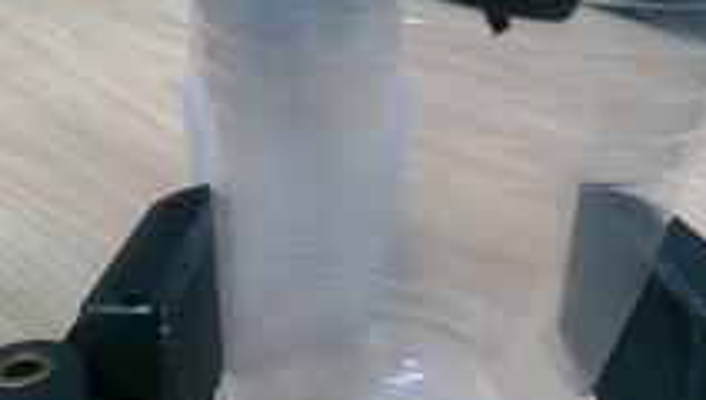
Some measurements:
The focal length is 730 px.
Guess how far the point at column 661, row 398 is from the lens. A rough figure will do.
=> ~8 cm
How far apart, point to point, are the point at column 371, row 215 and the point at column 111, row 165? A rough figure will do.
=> ~29 cm
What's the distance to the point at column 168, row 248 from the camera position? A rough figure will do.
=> ~8 cm
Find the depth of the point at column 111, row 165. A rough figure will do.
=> ~34 cm
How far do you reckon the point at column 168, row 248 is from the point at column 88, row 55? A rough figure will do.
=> ~38 cm
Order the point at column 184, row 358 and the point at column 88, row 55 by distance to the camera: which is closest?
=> the point at column 184, row 358
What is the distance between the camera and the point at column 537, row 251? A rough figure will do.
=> ~8 cm
